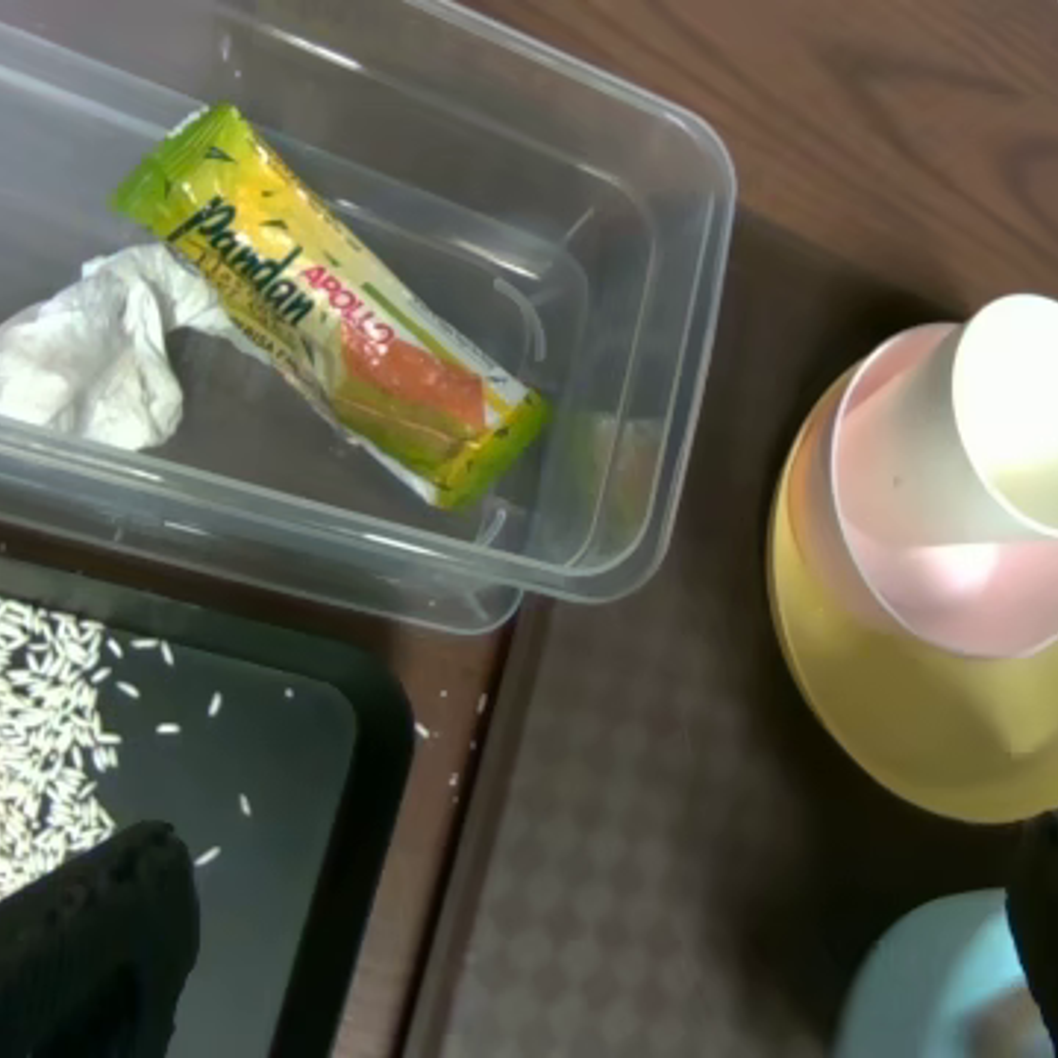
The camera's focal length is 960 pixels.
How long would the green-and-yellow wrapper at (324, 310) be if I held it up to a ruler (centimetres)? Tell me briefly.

About 14 centimeters, I think.

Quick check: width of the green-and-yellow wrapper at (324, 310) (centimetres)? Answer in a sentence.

I'd put it at 4 centimeters.

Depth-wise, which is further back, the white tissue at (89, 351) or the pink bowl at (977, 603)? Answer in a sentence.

The farther one is the pink bowl.

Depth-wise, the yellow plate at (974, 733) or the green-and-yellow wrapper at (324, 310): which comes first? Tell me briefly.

The green-and-yellow wrapper, by the look of it.

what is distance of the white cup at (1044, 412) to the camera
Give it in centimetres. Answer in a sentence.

That's 31 centimeters.

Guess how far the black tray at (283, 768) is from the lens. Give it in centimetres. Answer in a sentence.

I'd estimate 28 centimeters.

